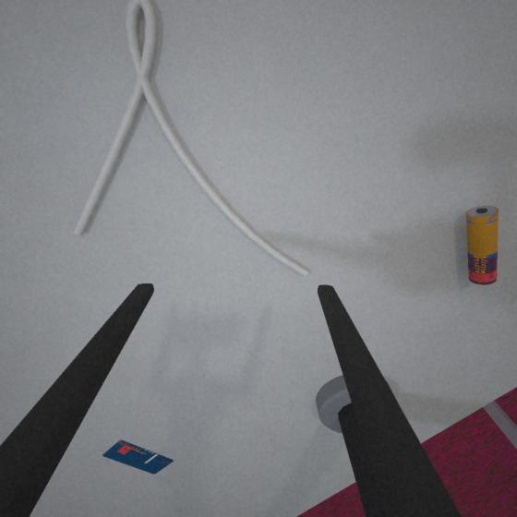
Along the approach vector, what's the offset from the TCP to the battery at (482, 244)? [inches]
Around 3.0in forward.
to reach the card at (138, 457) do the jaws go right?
No
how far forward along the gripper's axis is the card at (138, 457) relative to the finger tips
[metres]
About 0.076m.
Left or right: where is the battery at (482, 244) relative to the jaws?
Looks like right.
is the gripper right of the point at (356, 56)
No
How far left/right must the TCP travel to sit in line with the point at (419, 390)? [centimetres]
About 20.4cm to the right.
